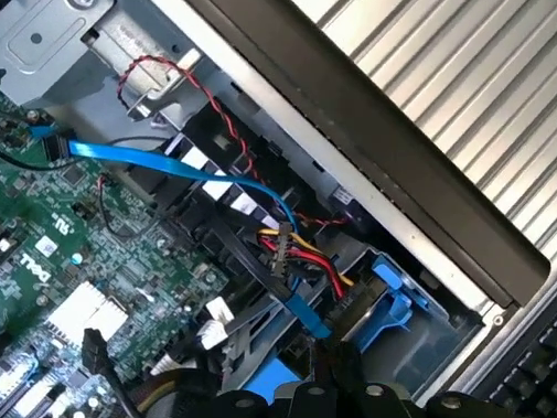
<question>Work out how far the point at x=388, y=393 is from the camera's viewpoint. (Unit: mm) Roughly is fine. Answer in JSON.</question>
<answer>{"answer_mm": 105}</answer>
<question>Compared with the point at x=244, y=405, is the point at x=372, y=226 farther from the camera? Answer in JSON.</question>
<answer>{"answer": true}</answer>
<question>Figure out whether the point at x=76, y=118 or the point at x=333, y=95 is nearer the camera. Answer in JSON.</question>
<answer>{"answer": "point at x=333, y=95"}</answer>
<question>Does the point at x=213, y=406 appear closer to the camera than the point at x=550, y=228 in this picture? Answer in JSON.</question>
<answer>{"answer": true}</answer>
